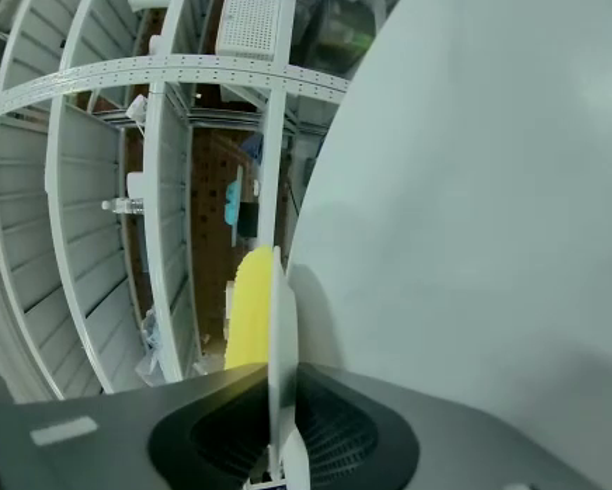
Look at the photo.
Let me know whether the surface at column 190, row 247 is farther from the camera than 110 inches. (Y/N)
N
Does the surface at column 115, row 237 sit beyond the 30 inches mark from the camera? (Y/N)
Y
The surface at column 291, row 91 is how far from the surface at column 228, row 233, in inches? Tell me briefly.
approx 37.4 inches
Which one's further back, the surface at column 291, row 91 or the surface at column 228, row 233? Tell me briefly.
The farther one is the surface at column 228, row 233.
